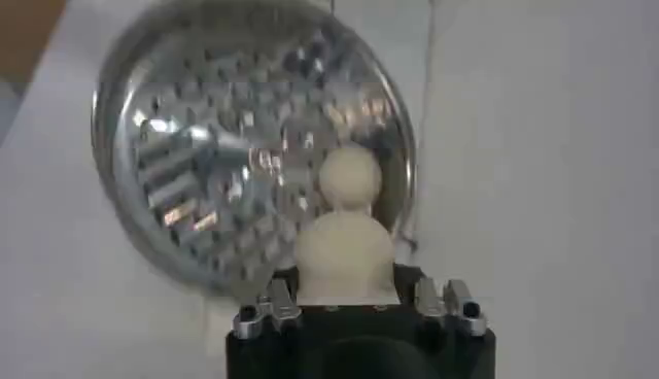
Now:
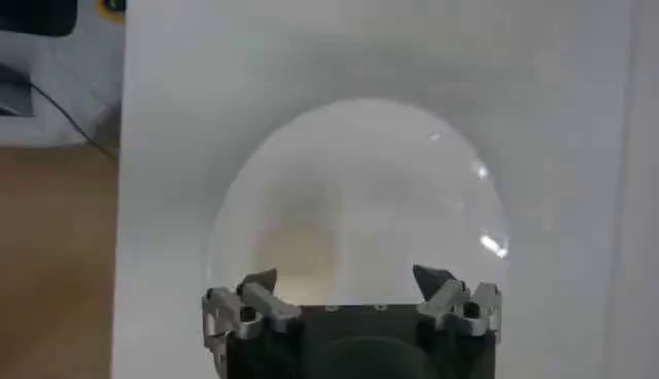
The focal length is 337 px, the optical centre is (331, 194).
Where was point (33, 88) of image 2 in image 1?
out of view
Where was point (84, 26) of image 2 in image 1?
out of view
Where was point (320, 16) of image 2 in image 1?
[121, 316]
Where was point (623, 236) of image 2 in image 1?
out of view
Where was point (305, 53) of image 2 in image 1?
[98, 349]
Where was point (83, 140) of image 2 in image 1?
out of view
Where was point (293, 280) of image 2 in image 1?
out of view
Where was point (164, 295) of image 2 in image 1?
out of view
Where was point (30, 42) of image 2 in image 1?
out of view
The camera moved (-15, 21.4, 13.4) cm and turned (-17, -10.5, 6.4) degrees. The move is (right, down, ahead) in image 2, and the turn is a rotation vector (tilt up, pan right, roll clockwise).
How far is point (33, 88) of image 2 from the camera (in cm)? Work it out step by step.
Same point in image 1: out of view, so can't triangulate
Depth ~ 65.5 cm
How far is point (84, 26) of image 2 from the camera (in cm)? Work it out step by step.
Same point in image 1: out of view, so can't triangulate
Depth ~ 66.2 cm
